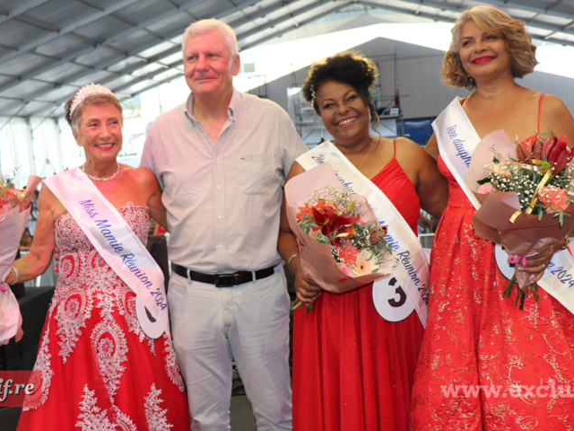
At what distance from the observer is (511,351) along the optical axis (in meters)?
1.48

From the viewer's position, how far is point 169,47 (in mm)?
15996

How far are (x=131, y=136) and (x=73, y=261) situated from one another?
1777 cm

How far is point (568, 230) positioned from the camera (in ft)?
4.70

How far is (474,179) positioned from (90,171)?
4.25 feet

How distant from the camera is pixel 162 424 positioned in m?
1.77

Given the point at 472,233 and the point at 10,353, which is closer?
the point at 472,233

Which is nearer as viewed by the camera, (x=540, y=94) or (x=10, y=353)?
(x=540, y=94)

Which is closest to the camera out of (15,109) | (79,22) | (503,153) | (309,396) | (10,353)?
(503,153)

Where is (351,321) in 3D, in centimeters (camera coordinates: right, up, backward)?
(19, -32, -168)

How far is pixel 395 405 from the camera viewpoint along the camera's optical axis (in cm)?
166

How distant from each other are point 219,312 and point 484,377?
800mm

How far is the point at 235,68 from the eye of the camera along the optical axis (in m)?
1.95

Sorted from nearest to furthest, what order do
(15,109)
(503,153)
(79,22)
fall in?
(503,153), (79,22), (15,109)

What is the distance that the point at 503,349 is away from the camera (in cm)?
150

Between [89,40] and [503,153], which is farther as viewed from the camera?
[89,40]

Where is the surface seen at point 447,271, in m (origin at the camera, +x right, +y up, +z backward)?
(0.46, -0.16, -1.61)

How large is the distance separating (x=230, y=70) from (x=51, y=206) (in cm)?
77

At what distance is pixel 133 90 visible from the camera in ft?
60.6

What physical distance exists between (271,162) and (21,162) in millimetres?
16525

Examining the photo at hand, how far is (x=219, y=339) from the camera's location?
1.81m

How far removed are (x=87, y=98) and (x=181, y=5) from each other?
1132 cm

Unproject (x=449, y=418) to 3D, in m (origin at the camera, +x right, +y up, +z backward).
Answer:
(0.43, -0.53, -1.49)
